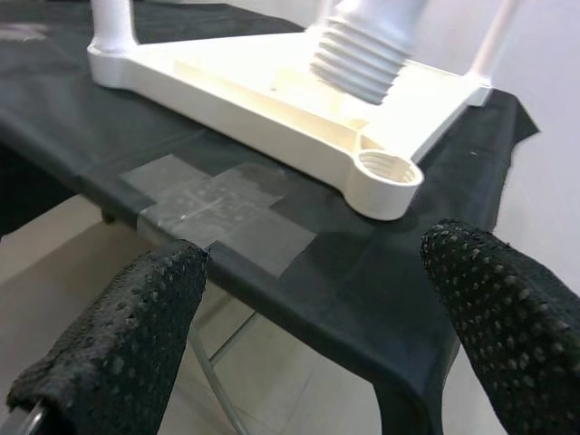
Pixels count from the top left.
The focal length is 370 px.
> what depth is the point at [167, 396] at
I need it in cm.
7.6 cm
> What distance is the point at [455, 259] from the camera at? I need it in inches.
3.4 in
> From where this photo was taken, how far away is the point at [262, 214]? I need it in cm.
27.2 cm
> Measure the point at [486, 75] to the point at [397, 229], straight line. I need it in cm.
46.7 cm
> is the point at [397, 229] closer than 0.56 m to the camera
Yes
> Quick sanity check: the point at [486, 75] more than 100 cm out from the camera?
No
